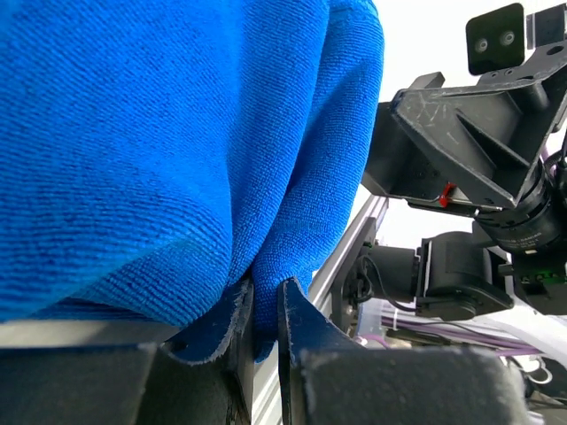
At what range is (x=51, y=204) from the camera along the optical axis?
69 mm

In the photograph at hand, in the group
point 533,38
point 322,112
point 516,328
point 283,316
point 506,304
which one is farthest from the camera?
point 516,328

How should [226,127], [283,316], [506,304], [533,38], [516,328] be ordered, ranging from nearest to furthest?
[283,316] → [226,127] → [533,38] → [506,304] → [516,328]

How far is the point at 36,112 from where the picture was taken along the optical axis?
0.068 meters

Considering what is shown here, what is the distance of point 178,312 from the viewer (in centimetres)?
10.0

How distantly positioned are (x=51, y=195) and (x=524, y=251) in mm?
313

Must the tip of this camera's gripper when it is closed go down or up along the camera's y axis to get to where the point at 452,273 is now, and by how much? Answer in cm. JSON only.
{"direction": "down", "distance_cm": 3.2}

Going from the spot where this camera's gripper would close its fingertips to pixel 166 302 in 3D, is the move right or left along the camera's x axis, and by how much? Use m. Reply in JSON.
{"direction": "left", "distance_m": 0.026}

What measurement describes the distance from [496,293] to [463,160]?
0.218 metres

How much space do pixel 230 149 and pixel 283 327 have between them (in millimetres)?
65

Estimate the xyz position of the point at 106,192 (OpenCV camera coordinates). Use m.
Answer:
(-0.040, -0.005, 0.076)

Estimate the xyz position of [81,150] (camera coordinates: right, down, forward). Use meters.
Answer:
(-0.045, -0.014, 0.075)

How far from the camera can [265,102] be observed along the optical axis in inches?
4.93

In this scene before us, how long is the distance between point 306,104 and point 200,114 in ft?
0.137

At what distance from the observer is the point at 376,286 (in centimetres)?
38.6

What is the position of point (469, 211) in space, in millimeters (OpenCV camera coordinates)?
(108, -3, 206)

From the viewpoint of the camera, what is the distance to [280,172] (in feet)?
0.420

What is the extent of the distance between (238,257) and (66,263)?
0.197 feet

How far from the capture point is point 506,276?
1.096ft

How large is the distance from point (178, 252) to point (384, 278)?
321mm

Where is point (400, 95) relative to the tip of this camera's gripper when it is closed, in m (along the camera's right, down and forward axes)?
(0.057, -0.077, 0.003)

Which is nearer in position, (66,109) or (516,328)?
(66,109)

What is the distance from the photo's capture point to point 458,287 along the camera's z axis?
324 mm

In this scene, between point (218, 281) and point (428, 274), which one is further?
point (428, 274)

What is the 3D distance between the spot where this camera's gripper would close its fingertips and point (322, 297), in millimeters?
166

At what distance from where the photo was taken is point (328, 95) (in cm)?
14.6

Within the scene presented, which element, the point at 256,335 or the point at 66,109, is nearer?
the point at 66,109
